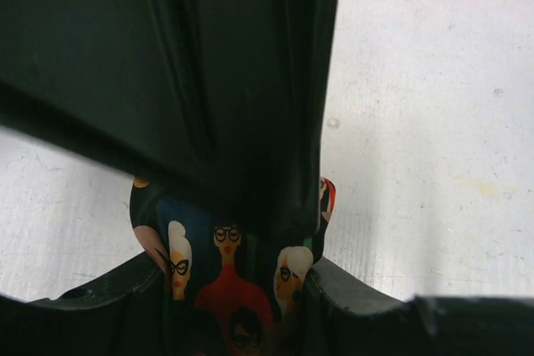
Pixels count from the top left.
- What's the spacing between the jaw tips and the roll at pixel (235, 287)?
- 2.3 inches
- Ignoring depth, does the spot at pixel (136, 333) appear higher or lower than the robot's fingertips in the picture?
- lower
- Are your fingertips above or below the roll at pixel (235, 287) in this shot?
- above
